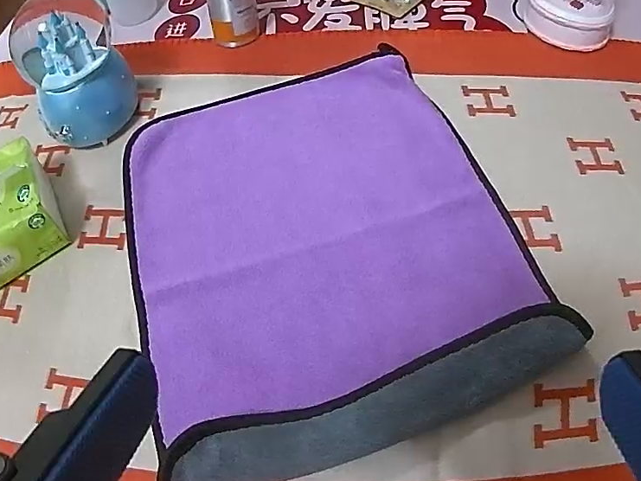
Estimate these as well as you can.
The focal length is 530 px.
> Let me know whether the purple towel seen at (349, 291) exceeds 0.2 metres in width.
yep
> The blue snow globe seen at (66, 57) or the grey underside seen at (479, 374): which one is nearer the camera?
the grey underside
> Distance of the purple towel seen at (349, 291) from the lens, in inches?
14.8 inches
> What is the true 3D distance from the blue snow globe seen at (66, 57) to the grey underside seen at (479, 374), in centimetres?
42.5 centimetres
